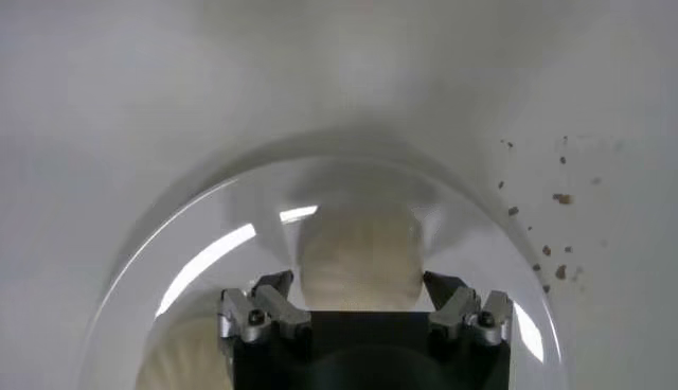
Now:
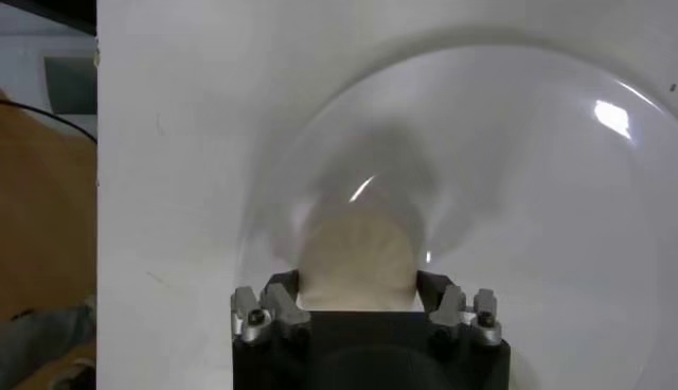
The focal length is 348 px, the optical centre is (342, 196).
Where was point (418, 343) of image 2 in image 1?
on the gripper
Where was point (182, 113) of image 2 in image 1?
[26, 210]
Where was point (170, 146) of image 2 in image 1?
[10, 246]
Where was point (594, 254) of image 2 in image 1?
hidden
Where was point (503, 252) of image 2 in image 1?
hidden
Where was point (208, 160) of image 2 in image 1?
[55, 259]
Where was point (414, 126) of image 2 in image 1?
[268, 222]
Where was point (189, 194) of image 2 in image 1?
[32, 296]
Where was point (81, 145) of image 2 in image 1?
out of view
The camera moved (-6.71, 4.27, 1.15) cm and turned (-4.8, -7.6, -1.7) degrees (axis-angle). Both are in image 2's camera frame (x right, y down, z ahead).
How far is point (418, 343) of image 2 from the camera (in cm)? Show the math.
In image 1: it moves with the camera, so can't triangulate
Depth by eye ≈ 14.5 cm
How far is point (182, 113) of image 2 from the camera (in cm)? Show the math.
In image 1: (26, 210)
Lens distortion: small
Without the rotation = (26, 210) rotated by (4.8, 7.6, 1.7) degrees = (101, 173)
Shift in x = 101 − 182 = -81 px
Pixels from centre = 101 − 342 = -241 px
Depth = (focal length × move right − pixels from centre × move ahead) / shift = (348 × (-6.71) − (-241) × 1.15) / (-81) = (-2335.08 − (-277.15)) / (-81) = -2057.93 / (-81) = 25.4 cm
